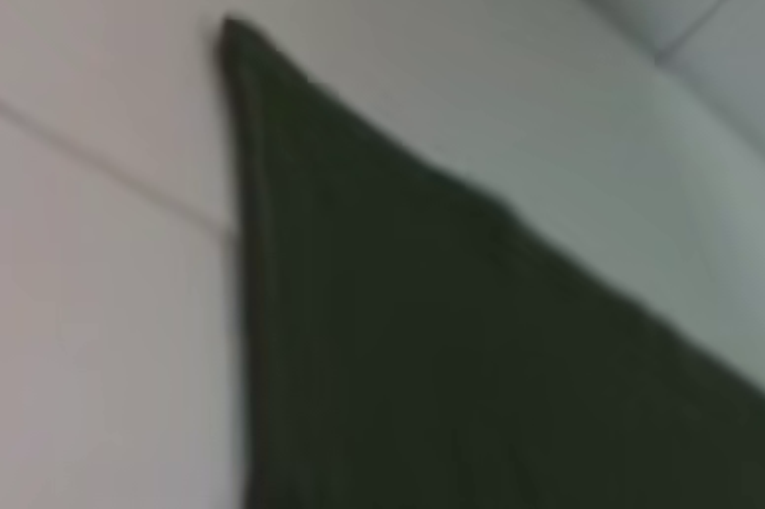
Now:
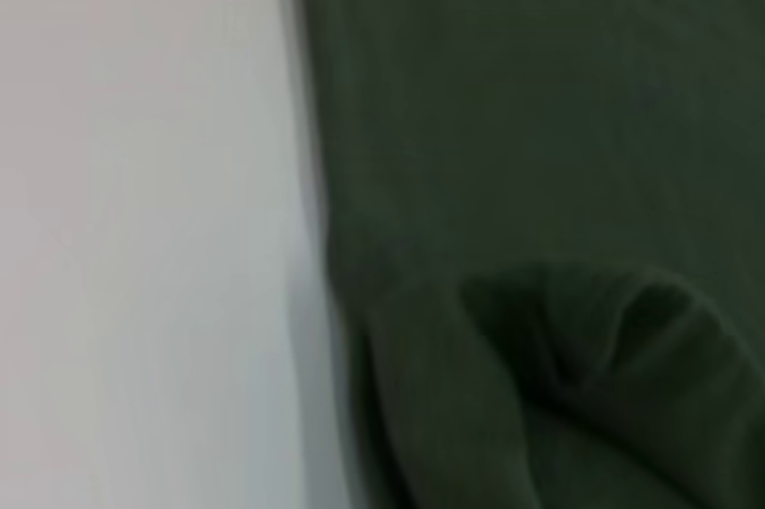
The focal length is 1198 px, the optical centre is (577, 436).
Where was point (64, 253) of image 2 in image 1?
[27, 485]
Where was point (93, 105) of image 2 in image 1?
[63, 362]
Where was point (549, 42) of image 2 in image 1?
[443, 332]
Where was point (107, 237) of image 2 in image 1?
[64, 474]
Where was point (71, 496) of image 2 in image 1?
out of view
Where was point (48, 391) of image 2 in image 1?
out of view
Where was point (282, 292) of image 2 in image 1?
out of view
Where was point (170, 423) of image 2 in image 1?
out of view
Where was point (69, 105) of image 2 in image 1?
[44, 361]
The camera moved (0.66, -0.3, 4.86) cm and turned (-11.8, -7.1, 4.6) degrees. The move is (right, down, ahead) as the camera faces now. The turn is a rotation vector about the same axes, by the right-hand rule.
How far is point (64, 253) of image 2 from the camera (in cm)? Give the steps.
Same point in image 1: (27, 485)
Lens distortion: small
With the camera's turn undone = (27, 485) rotated by (11.8, 7.1, -4.6) degrees = (190, 277)
Parallax in x = 190 - 64 = 126 px
Pixels from centre = 190 - 577 = -387 px
Depth = (focal length * move right - pixels from centre * move ahead) / parallax = (1198 * 0.66 - (-387) * 4.86) / 126 = (790.68 - (-1880.82)) / 126 = 2671.5 / 126 = 21.2 cm
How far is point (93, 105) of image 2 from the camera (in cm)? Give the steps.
Same point in image 1: (63, 362)
Lens distortion: small
With the camera's turn undone = (63, 362) rotated by (11.8, 7.1, -4.6) degrees = (204, 152)
Parallax in x = 204 - 93 = 111 px
Pixels from centre = 204 - 577 = -373 px
Depth = (focal length * move right - pixels from centre * move ahead) / parallax = (1198 * 0.66 - (-373) * 4.86) / 111 = (790.68 - (-1812.78)) / 111 = 2603.46 / 111 = 23.5 cm
